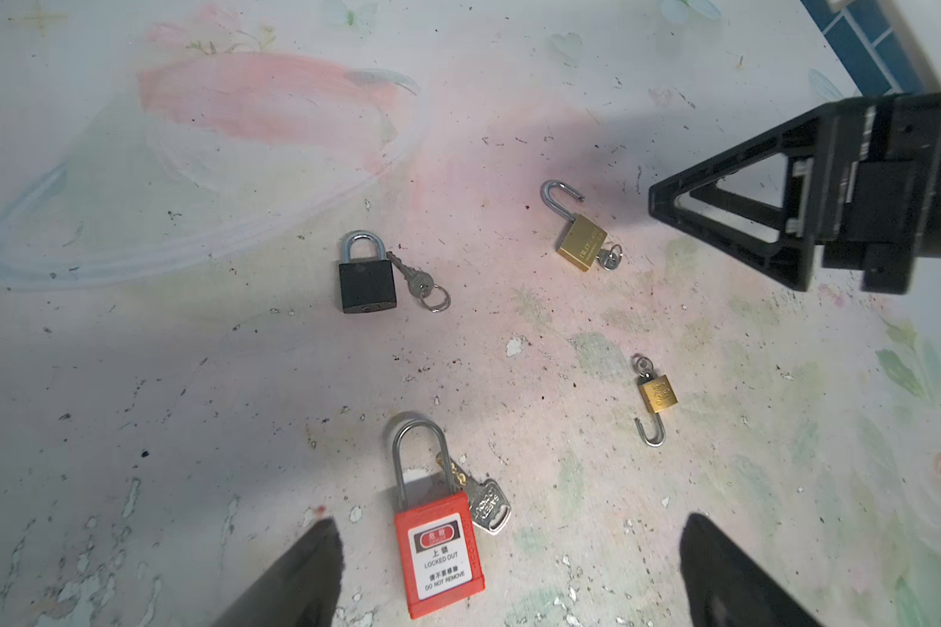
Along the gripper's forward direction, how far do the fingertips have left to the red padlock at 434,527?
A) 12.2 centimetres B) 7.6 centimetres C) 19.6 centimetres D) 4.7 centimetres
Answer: B) 7.6 centimetres
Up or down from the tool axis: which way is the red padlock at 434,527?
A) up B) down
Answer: B) down
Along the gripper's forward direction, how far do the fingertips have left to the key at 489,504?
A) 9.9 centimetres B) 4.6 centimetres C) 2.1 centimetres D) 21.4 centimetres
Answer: A) 9.9 centimetres
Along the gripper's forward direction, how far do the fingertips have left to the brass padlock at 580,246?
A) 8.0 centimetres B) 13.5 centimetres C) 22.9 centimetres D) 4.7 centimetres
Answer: C) 22.9 centimetres
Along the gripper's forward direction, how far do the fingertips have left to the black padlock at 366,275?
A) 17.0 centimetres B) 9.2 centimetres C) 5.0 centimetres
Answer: A) 17.0 centimetres
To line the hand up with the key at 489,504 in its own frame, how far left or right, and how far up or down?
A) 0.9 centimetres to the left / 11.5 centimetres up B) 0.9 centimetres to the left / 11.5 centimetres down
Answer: B) 0.9 centimetres to the left / 11.5 centimetres down
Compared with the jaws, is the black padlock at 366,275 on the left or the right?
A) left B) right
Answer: A) left
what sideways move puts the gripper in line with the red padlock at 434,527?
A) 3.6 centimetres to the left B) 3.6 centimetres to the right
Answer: A) 3.6 centimetres to the left
